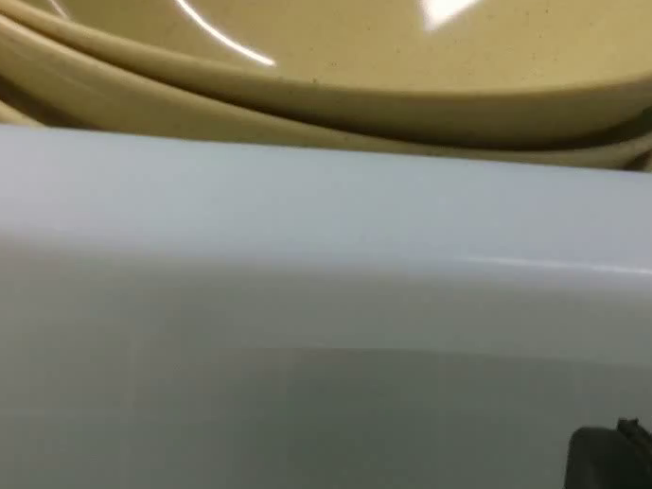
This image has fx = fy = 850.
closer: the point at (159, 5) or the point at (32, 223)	the point at (32, 223)
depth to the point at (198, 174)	14.0 centimetres
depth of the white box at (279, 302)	13.4 centimetres
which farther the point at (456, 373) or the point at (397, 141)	the point at (397, 141)
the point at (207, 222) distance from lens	13.3 centimetres
